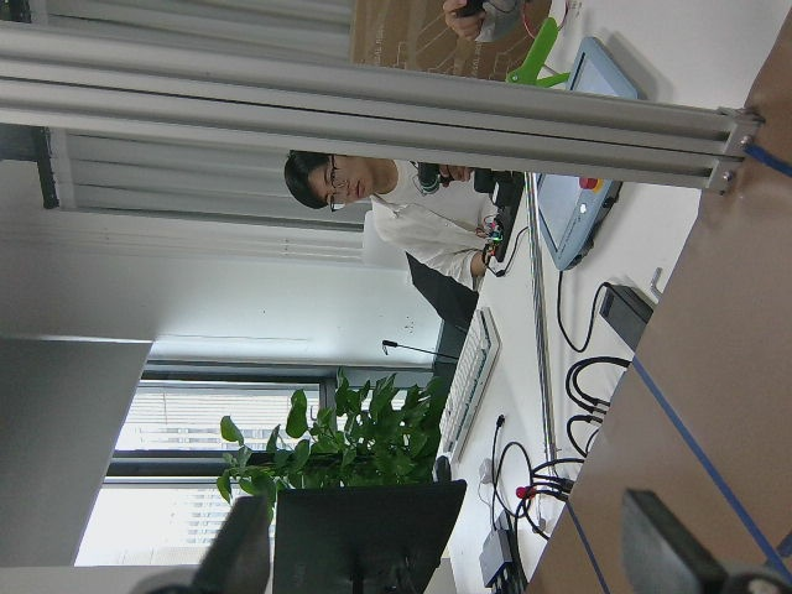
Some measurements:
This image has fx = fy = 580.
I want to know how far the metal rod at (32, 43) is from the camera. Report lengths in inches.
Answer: 14.7 in
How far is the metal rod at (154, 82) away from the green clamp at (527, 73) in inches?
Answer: 27.8 in
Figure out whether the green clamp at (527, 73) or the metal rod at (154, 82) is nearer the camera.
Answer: the metal rod
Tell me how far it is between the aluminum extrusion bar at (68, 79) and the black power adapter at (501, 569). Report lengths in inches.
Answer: 41.5 in
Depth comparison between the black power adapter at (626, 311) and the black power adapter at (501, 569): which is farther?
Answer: the black power adapter at (501, 569)
